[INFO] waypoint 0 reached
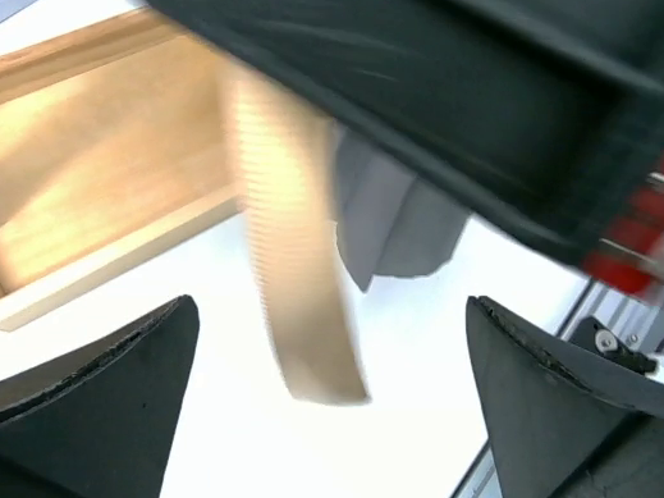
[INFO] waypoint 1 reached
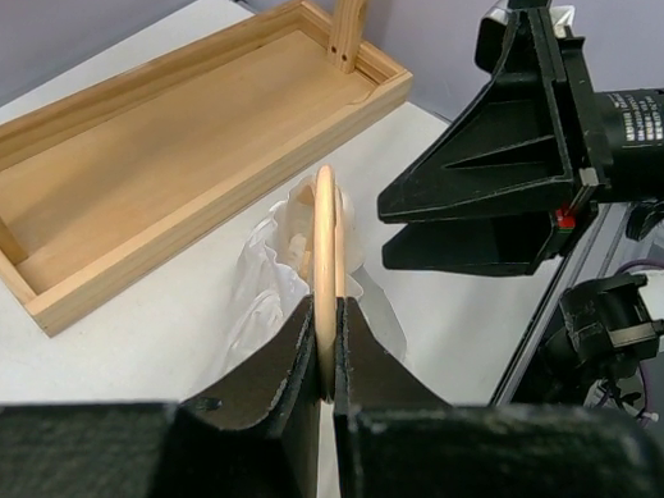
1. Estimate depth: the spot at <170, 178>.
About 0.624 m
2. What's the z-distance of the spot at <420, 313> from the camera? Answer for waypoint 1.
About 0.572 m
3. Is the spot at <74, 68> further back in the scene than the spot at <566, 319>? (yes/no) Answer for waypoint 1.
Yes
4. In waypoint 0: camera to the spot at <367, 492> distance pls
About 0.499 m
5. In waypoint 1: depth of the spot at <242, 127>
About 0.686 m
